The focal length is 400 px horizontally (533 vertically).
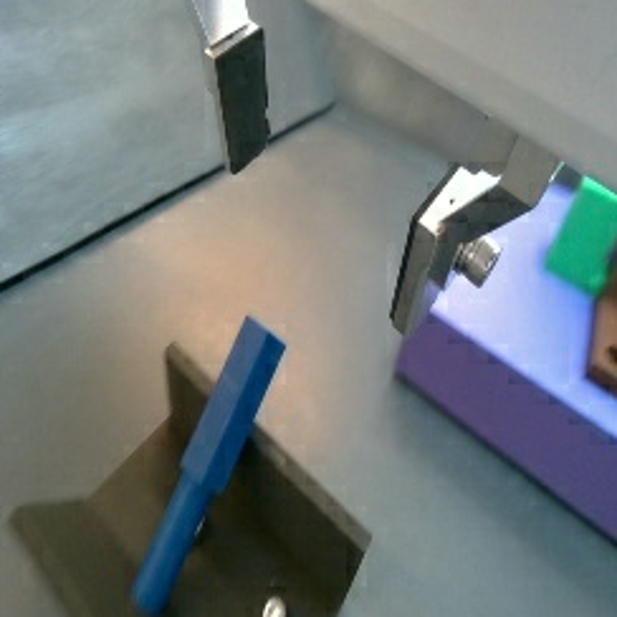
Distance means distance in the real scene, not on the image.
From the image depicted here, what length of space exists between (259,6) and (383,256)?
0.297m

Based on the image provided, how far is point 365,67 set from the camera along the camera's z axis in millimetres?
519

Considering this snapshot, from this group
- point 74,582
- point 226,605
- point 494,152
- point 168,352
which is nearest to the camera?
point 74,582

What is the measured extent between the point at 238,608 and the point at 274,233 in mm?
238

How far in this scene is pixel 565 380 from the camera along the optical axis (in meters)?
0.228

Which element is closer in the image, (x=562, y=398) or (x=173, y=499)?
(x=173, y=499)

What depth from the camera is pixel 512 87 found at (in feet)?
0.201

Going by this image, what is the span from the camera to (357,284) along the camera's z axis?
33.6 centimetres

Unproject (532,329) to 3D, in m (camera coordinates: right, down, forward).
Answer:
(0.141, 0.010, 0.250)

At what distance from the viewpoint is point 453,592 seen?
20.3 cm

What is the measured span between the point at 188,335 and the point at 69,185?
13.6 centimetres

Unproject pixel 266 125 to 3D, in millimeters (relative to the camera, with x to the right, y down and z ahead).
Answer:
(-19, -62, 178)

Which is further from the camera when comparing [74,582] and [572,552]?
[572,552]

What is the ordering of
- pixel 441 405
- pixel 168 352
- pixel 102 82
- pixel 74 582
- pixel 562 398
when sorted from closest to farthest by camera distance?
pixel 74 582 → pixel 168 352 → pixel 562 398 → pixel 441 405 → pixel 102 82

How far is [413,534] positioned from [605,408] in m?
0.118

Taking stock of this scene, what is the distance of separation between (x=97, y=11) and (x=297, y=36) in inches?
10.27

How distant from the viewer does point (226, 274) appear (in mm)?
317

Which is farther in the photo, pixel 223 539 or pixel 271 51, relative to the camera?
pixel 271 51

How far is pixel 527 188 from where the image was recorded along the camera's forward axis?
0.086m

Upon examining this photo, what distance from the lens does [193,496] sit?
0.162 metres

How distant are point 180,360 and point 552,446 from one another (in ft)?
0.701

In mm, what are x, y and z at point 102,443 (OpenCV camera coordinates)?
(-115, 57, 217)

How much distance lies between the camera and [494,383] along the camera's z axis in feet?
0.785
